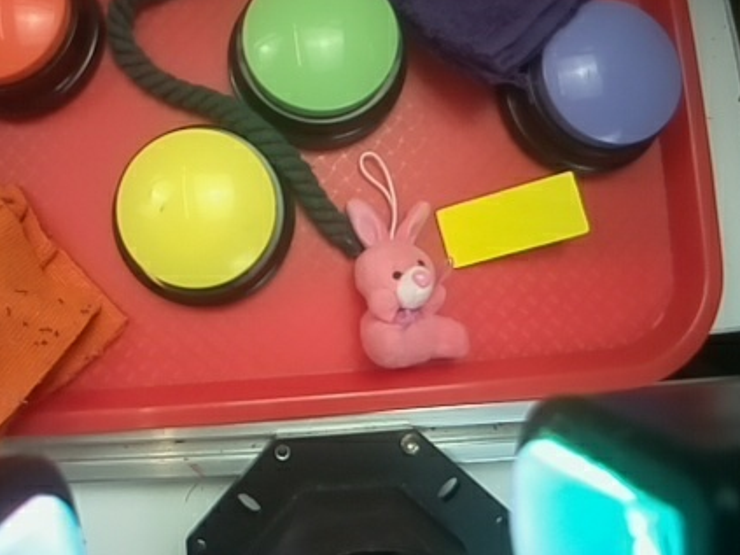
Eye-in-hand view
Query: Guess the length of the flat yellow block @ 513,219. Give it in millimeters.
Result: 68mm
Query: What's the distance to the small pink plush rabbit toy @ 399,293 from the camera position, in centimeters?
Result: 26cm
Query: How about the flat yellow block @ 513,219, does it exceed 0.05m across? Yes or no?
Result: No
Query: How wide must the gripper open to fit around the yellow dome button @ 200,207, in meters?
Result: 0.07m
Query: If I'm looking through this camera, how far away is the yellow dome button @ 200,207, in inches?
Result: 10in
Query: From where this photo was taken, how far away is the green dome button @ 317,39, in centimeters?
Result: 27cm
